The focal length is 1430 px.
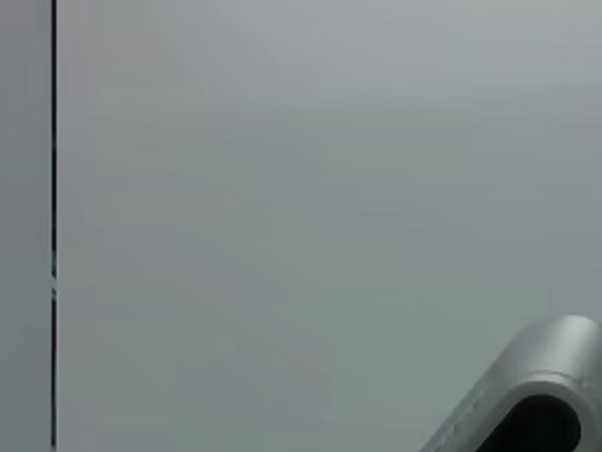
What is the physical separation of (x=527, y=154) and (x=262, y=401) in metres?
0.206

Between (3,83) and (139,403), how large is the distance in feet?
0.708

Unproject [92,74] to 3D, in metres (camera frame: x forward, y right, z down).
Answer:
(0.924, -0.133, -0.097)

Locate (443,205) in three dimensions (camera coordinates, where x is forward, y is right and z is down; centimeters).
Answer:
(84.1, 8.1, -1.1)

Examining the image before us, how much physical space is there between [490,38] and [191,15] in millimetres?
188

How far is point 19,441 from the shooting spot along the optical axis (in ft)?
2.747

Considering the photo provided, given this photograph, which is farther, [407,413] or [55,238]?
[55,238]

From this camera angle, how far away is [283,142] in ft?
2.882

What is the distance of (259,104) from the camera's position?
2.917 feet

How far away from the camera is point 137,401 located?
2.809ft

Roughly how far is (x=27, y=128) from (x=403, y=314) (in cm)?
26.7

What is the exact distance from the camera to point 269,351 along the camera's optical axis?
0.845 meters

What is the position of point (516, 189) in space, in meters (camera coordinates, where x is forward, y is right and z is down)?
(0.832, 0.120, -0.020)

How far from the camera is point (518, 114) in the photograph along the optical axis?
84.4cm

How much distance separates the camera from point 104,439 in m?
0.855

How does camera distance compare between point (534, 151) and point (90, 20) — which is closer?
point (534, 151)

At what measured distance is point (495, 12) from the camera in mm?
864

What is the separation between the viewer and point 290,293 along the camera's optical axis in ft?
2.792

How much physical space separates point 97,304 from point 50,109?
13.9 centimetres

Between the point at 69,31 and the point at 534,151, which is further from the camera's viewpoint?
the point at 69,31

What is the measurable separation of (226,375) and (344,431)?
79 mm
